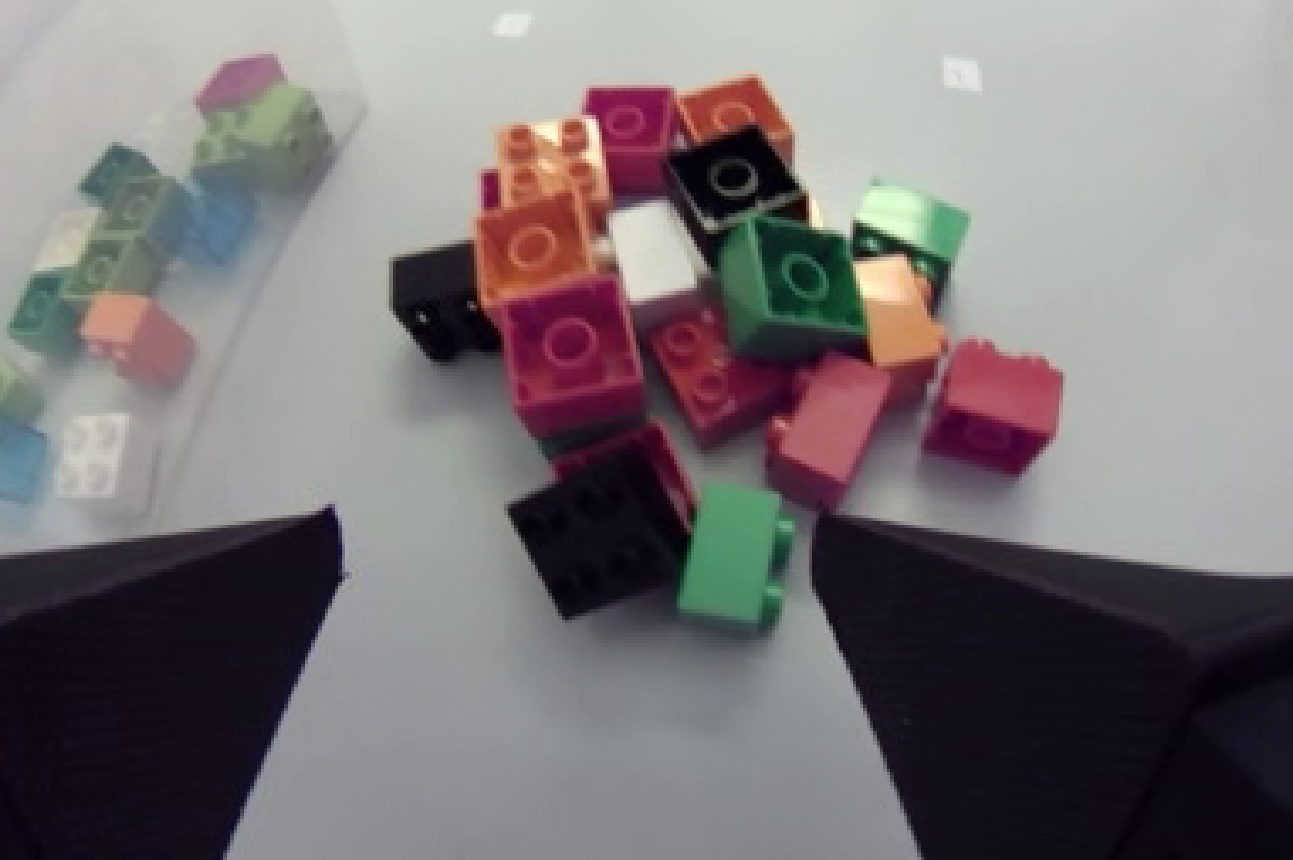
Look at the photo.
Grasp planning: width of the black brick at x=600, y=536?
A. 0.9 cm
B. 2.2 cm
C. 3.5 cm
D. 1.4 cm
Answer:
C
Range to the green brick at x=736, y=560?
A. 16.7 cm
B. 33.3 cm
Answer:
A
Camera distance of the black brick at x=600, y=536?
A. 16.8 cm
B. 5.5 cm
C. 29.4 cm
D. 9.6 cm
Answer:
A
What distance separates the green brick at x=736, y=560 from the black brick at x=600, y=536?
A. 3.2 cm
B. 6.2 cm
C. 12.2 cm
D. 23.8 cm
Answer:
A
